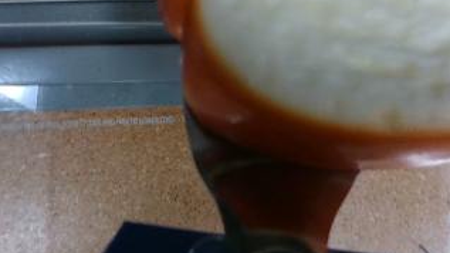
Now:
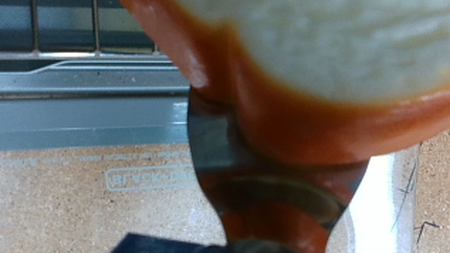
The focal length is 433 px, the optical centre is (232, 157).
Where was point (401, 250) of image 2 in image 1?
out of view
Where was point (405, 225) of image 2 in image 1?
out of view
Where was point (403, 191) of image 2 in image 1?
out of view
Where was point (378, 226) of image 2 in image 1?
out of view
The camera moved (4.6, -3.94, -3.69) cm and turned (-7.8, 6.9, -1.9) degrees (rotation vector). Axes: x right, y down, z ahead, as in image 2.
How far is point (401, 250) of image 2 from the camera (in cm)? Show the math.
Same point in image 1: out of view, so can't triangulate
Estimated depth ~ 32.1 cm
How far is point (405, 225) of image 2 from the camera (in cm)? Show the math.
Same point in image 1: out of view, so can't triangulate
Estimated depth ~ 32.1 cm
